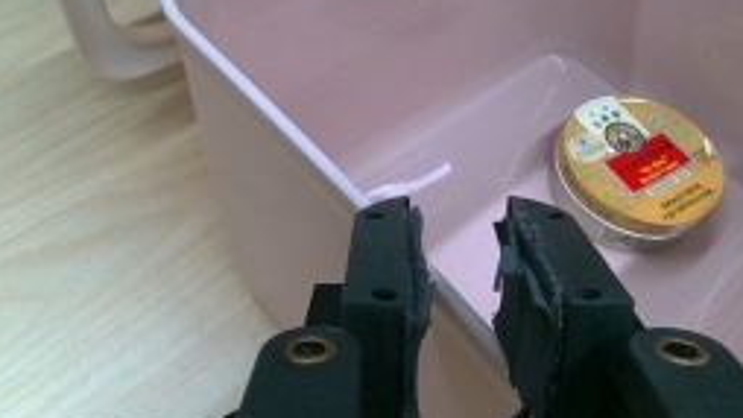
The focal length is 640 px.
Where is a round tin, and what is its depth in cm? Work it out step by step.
Location: (636, 162)
Edge pixels: (575, 111), (691, 227)
Apparent span = √((691 - 575)² + (227 - 111)²) = 164 px
Physical span ≈ 6.8 cm
Distance = focal length × physical span / apparent span = 640 × 6.8 / 164 = 26.5 cm
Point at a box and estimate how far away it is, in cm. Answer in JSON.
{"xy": [405, 16], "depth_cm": 23.5}
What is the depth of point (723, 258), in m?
0.271
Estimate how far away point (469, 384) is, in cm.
11.4
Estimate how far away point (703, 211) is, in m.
0.251
